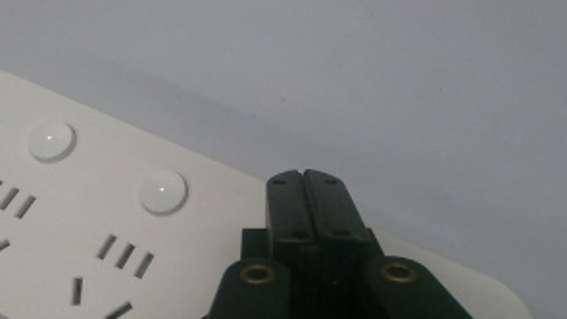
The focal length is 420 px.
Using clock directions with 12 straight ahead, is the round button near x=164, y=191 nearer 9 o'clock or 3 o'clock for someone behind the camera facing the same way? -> 9 o'clock
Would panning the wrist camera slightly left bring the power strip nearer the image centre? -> yes
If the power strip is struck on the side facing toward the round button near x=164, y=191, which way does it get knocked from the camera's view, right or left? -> left
